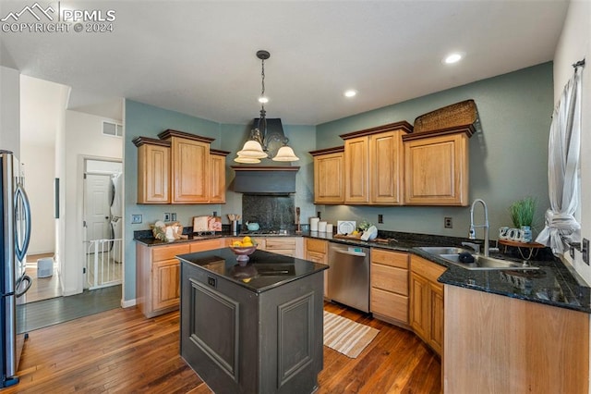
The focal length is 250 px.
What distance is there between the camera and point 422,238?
10.7ft

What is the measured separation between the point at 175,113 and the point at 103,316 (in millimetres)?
2964

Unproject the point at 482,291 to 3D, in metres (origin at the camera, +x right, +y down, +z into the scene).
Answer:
(1.12, 0.57, 1.51)

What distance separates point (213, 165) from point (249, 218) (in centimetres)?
110

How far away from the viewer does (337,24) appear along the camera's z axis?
6.40 ft

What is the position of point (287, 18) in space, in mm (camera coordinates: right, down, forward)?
(-59, -1327, 1883)

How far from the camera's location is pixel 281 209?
14.7 feet

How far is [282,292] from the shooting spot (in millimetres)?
1661

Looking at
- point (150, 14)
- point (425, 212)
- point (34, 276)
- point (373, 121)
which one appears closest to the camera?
point (150, 14)

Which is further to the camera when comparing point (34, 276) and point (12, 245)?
point (34, 276)

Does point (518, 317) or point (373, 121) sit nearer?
point (518, 317)

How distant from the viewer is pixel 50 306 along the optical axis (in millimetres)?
3396

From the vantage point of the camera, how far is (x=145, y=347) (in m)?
2.50

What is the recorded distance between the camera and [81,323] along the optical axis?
296cm

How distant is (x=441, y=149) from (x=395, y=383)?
2.34 metres

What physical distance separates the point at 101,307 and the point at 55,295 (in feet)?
3.36

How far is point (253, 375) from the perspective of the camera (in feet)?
5.11

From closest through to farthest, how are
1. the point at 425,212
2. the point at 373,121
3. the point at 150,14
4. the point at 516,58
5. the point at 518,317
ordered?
the point at 518,317, the point at 150,14, the point at 516,58, the point at 425,212, the point at 373,121

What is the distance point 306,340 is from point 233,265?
779mm

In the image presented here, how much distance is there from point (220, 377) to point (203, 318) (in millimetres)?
431

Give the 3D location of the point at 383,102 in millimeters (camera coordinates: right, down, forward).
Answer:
(1238, -1329, 3541)

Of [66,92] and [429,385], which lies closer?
[429,385]

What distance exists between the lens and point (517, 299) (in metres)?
1.41
